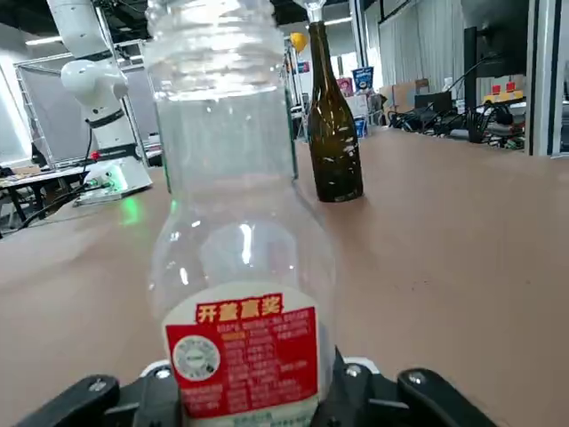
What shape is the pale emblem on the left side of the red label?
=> Round, like a circle
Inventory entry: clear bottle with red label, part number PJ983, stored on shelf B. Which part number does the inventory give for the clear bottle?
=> PJ983
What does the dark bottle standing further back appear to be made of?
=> It looks like it is made of dark brown or green glass.
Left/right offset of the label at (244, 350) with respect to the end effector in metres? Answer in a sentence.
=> To be in line with the label at (244, 350), the fingertips should slide 0.002 m left.
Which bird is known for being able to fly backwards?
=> The hummingbird
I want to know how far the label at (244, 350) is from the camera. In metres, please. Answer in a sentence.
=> The distance from the camera to the label at (244, 350) comes out to 0.089 m.
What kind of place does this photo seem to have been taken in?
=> A robotics lab or workshop
